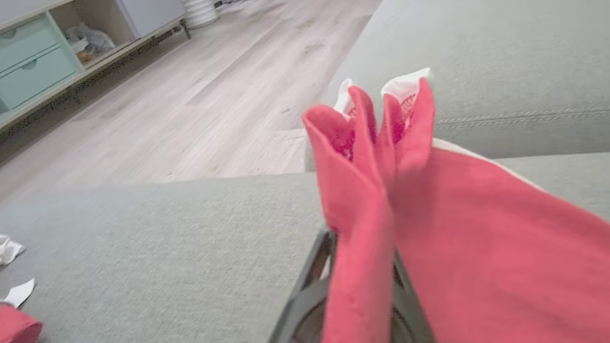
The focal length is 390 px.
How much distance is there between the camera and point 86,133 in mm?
1891

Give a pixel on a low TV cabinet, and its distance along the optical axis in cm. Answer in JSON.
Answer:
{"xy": [2, 65], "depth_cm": 188.0}

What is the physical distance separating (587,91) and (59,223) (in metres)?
0.569

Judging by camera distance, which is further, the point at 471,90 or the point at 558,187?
the point at 471,90

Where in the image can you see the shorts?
(513, 278)

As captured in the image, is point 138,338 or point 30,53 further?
point 30,53

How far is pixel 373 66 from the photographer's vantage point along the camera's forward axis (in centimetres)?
56.4

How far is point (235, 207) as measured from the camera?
1.128 feet

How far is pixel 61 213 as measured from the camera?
44.9 centimetres

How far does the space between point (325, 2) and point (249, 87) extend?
1.309 m

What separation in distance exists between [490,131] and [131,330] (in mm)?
383

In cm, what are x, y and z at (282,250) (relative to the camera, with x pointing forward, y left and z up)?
(26.8, 1.6, -5.5)

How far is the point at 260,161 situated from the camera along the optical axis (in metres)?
1.183

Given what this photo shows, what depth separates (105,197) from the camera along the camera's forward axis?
17.73 inches

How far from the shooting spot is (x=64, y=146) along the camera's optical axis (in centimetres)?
183.9

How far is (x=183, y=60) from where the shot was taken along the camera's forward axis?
2489 mm

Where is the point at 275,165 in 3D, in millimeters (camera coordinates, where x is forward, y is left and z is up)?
(1140, 82, 16)

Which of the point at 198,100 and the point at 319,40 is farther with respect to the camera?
the point at 319,40

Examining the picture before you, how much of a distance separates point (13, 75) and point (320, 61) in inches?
55.16
